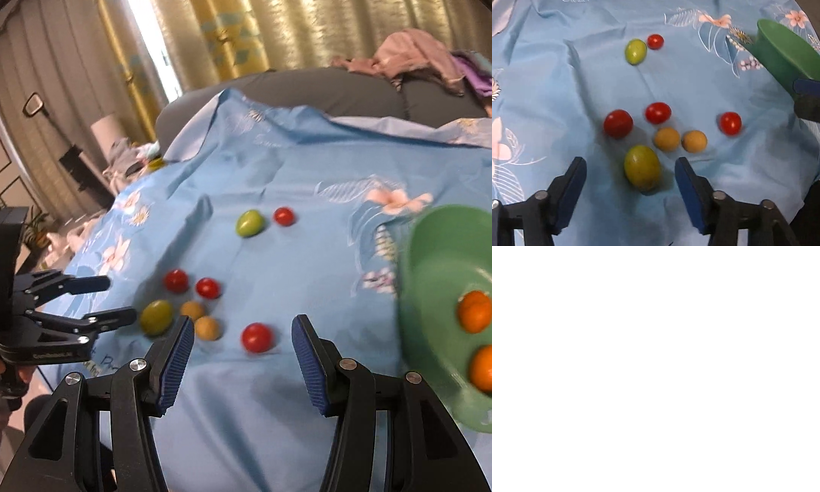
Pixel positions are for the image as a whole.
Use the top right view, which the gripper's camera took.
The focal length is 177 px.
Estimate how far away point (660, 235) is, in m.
0.118
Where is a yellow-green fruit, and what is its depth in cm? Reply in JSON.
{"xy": [641, 168], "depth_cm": 14.7}
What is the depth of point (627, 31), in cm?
28.9
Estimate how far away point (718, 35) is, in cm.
27.6
